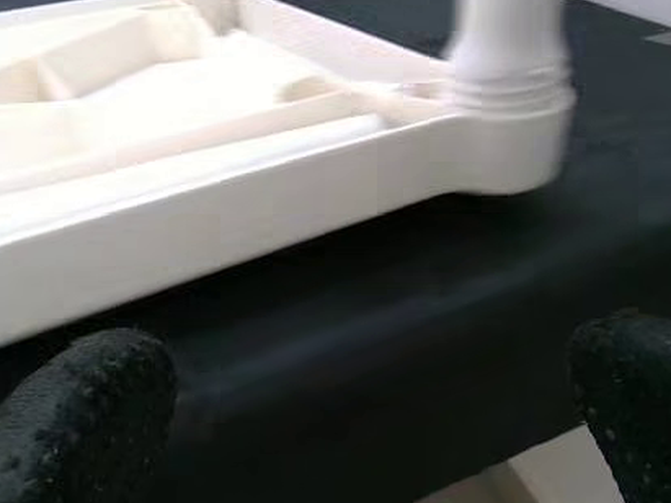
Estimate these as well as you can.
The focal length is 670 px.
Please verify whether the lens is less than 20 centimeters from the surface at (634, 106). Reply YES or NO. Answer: NO
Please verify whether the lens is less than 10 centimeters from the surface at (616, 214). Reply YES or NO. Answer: NO
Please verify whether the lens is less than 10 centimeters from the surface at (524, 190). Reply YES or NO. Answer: NO
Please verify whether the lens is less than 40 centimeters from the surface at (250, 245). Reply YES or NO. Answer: YES
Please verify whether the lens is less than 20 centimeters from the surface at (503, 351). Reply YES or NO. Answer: NO
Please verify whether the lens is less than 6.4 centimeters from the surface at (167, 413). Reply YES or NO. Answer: NO
